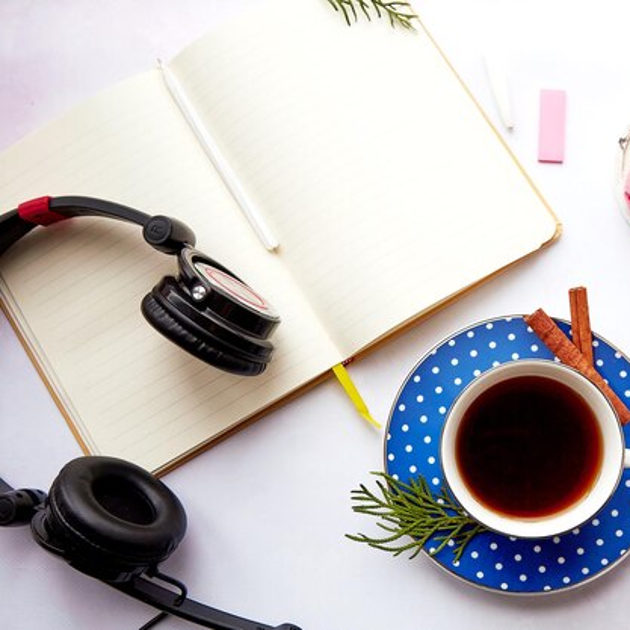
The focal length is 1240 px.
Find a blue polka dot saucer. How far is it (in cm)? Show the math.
Position in the image: (520, 552)
Endpoints: (426, 355), (617, 561)
Size in pixels = √((617 - 426)² + (561 - 355)²) = 281 px
Real size ≈ 15.7 cm
Depth = focal length × real size / size in pixels = 1240 × 15.7 / 281 = 69.3 cm
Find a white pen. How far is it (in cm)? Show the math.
Position in the image: (219, 160)
Endpoints: (157, 61), (274, 250)
Size in pixels = √((274 - 157)² + (250 - 61)²) = 222 px
Real size ≈ 12.8 cm
Depth = focal length × real size / size in pixels = 1240 × 12.8 / 222 = 71.5 cm
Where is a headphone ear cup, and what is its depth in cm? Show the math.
Position in the image: (112, 517)
Endpoints: (47, 500), (183, 537)
Size in pixels = √((183 - 47)² + (537 - 500)²) = 141 px
Real size ≈ 7.5 cm
Depth = focal length × real size / size in pixels = 1240 × 7.5 / 141 = 66.0 cm
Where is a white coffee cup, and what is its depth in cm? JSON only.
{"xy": [606, 460], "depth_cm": 66.1}
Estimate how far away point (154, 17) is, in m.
0.74
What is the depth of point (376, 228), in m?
0.72
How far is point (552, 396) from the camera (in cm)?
68.2
